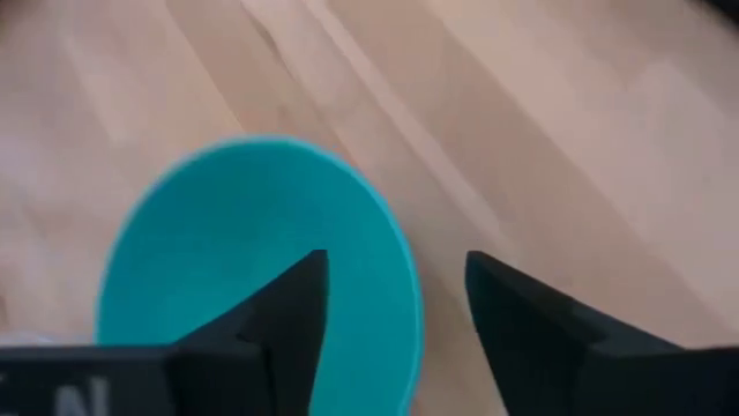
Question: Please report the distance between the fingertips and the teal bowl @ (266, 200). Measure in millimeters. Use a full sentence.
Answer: The straight-line distance between the gripper tips and the teal bowl @ (266, 200) is 116 mm.

